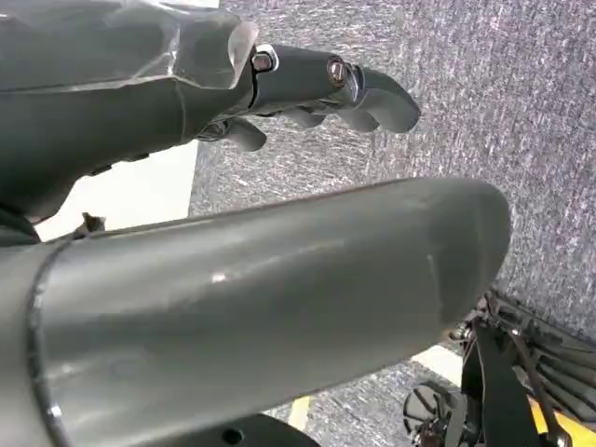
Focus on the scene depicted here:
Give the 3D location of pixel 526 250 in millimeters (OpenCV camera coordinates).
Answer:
(297, 34, 503)

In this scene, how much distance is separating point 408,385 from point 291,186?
43.1 centimetres

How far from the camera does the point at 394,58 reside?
639mm

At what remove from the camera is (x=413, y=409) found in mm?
615

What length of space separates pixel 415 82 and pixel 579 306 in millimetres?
387

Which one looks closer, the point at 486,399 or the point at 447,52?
the point at 486,399

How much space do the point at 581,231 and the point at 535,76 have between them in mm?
201

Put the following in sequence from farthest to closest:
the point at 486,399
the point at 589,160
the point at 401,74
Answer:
the point at 401,74, the point at 589,160, the point at 486,399

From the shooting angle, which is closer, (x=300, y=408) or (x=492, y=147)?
(x=492, y=147)

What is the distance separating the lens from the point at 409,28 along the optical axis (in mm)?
618

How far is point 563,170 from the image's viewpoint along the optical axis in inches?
18.51

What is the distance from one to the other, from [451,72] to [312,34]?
0.31m

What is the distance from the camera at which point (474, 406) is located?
0.32 metres

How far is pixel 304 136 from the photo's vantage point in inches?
31.03

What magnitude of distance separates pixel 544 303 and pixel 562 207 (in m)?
0.12

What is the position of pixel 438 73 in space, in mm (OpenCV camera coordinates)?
(210, -225, 586)

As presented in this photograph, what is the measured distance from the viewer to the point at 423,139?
1.996 feet

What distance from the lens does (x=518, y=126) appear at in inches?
19.96

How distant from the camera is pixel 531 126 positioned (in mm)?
496

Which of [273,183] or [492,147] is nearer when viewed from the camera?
[492,147]

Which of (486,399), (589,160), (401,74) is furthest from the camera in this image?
(401,74)

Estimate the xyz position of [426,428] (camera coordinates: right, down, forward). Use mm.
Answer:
(186, 296, 563)

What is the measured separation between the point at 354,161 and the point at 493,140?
240 mm
